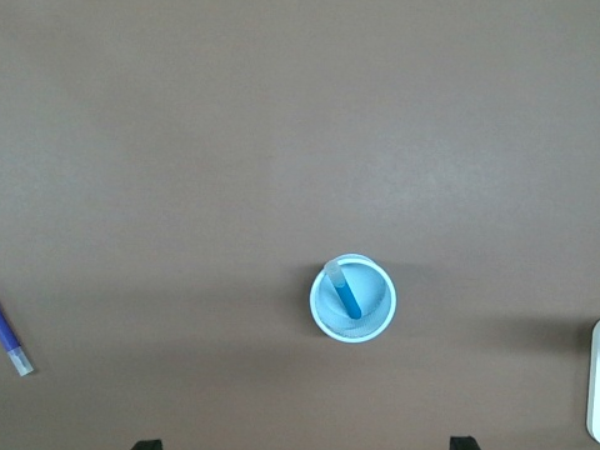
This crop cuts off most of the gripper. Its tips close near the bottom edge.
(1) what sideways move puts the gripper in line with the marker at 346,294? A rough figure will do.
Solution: right: 1 inch
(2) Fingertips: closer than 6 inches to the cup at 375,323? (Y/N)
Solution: N
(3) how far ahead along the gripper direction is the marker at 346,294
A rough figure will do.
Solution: 16 inches
